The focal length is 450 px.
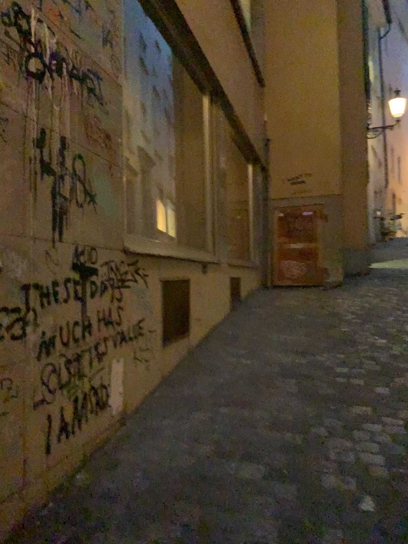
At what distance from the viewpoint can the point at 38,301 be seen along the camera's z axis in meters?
1.54

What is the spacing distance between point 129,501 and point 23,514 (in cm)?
35

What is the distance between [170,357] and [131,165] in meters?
1.22

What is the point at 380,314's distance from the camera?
4422mm

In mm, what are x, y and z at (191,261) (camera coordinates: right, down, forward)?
(-87, -34, 3320)

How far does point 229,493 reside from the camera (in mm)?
1618

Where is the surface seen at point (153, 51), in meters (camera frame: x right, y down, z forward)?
(-0.37, -1.59, 3.34)

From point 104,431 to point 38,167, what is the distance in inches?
45.2

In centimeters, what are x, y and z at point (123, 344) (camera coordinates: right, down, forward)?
(-38, 38, 218)

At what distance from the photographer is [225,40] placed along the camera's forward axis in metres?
4.29

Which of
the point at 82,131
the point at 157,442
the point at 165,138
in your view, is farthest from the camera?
the point at 165,138

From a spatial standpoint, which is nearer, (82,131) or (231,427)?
(82,131)

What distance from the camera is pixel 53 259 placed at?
1637 millimetres

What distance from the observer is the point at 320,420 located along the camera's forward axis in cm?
216

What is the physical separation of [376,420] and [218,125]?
3156mm

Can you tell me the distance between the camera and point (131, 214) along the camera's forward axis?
234 centimetres

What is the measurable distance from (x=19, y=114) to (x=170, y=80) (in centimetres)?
254

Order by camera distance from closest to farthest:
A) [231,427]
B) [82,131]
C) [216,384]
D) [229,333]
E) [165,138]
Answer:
[82,131], [231,427], [216,384], [165,138], [229,333]

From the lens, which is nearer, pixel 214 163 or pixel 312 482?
pixel 312 482

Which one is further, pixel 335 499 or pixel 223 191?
pixel 223 191

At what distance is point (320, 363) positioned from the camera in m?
3.02

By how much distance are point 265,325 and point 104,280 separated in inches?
95.0

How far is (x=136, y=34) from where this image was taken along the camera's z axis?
118 inches
